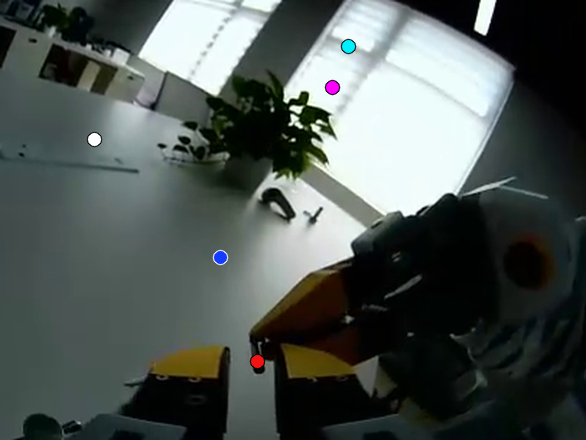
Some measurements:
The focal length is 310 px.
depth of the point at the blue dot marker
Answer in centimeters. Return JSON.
{"result_cm": 47.1}

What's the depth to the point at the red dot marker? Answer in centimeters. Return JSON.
{"result_cm": 12.6}

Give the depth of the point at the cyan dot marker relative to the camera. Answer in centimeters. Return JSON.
{"result_cm": 252.5}

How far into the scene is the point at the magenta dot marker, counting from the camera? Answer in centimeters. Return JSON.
{"result_cm": 259.4}

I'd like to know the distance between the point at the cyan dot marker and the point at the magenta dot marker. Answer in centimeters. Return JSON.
{"result_cm": 45.7}

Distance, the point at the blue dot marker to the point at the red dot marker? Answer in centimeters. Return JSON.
{"result_cm": 35.9}

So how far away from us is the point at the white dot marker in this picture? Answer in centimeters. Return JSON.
{"result_cm": 53.9}

